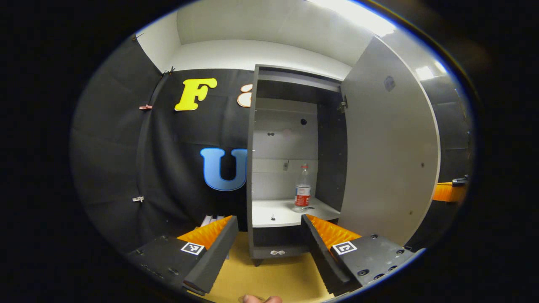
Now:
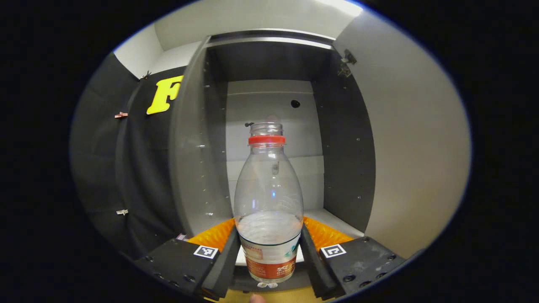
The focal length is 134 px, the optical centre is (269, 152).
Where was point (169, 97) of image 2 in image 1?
[197, 97]
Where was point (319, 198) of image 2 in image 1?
[313, 189]
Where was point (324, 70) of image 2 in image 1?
[329, 101]
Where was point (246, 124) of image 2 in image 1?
[268, 133]
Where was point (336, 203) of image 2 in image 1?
[323, 192]
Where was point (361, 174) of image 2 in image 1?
[339, 173]
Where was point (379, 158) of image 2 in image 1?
[349, 165]
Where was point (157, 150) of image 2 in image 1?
[184, 143]
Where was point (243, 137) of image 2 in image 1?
[265, 143]
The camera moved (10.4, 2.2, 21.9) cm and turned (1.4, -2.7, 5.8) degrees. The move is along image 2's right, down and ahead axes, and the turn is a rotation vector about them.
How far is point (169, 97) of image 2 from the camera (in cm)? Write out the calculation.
Same point in image 1: (197, 97)
Lens distortion: too large to triangulate
Depth: about 58.9 cm
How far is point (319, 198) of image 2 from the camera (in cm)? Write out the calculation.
Same point in image 1: (313, 189)
Lens distortion: too large to triangulate
Depth: about 47.7 cm
